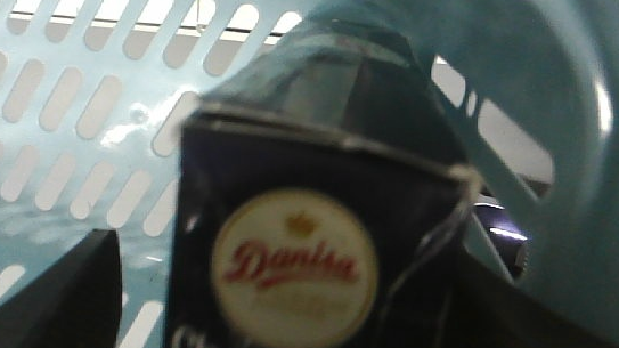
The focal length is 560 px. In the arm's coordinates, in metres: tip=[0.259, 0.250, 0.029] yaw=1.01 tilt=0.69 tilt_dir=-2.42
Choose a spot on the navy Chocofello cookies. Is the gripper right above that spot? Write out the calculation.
Navy Chocofello cookies: pixel (293, 272)
Spot straight below the gripper: (256, 267)
Offset right in the picture ≈ 0.028 m
Offset up in the picture ≈ 0.018 m
Picture right, in the arm's axes = (cos(yaw), sin(yaw)) = (cos(1.01), sin(1.01)) = (0.532, 0.847)
Picture up, in the arm's axes = (-sin(yaw), cos(yaw)) = (-0.847, 0.532)
Move = offset right * picture right + offset up * picture up = 0.028 * (0.532, 0.847) + 0.018 * (-0.847, 0.532) = (0.000, 0.033) m
New position = tip + move = (0.259, 0.250) + (0.000, 0.033) = (0.259, 0.283) m
Distance to move = sqrt(0.000^2 + 0.033^2) = 0.033 m
Lined up (within 0.02 m)? 0.033 >= 0.02, so no
